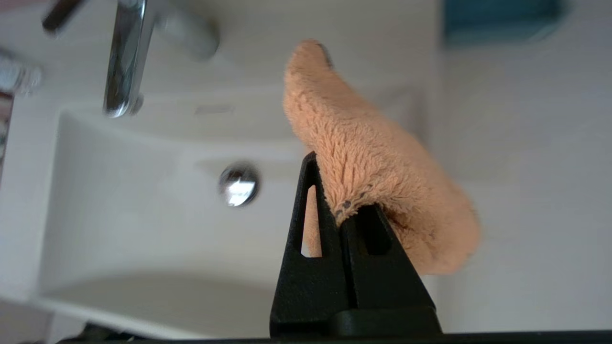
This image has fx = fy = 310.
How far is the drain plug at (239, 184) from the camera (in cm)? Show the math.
True size ~ 7.8 cm
Endpoints: (233, 164), (246, 205)
Apparent size = sqrt((246 - 233)**2 + (205 - 164)**2) = 43 px
Distance from the camera = focal length * true size / apparent size = 310 * 7.8 / 43 = 56.2 cm
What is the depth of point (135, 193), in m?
0.58
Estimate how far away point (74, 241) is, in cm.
53.5
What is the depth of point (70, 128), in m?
0.53
